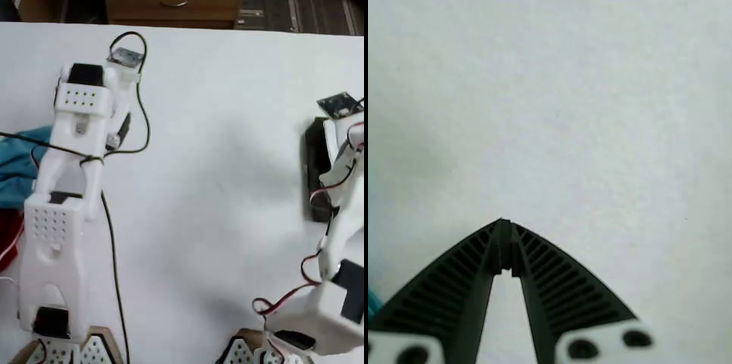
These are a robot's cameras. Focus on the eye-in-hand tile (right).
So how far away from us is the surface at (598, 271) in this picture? 18.8 cm
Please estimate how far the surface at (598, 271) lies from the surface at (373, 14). 16.0 cm
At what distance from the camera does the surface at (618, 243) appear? 18.1 cm
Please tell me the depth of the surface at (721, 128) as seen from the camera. 16.0 cm
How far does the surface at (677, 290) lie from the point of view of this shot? 19.5 cm
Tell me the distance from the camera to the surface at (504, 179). 16.3 cm
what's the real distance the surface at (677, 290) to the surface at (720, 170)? 7.2 cm
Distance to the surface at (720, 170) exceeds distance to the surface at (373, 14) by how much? 3.5 cm
